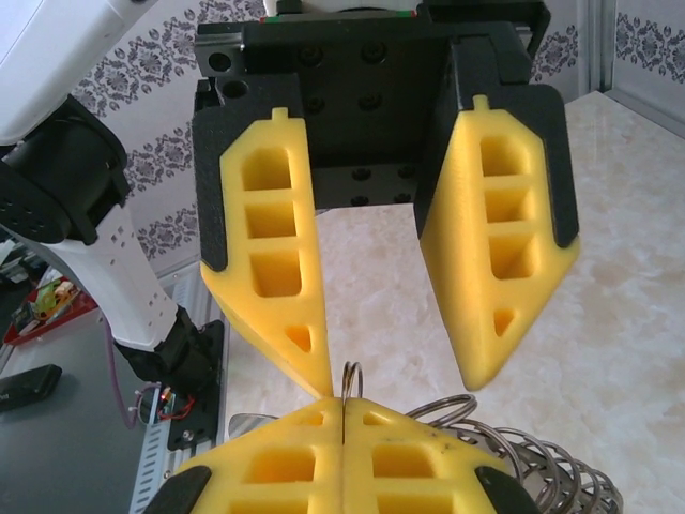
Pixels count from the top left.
In camera coordinates, the spot at pixel (638, 404) has a depth of 37.9 centimeters.
The spot at pixel (610, 335) lies at roughly 42.9 centimeters from the camera.
In this image, the depth of the spot at pixel (253, 444) is roughly 7.0 centimeters.
The spot at pixel (293, 235) has a depth from the camera of 10.3 centimeters.
The estimated depth of the spot at pixel (108, 63) from the camera is 61.3 centimeters.
From the camera's viewpoint, the closer of the spot at pixel (101, 418) and the spot at pixel (551, 252) is the spot at pixel (551, 252).
The straight-line distance between the spot at pixel (293, 235) and the spot at pixel (253, 444) is 5.0 centimeters.
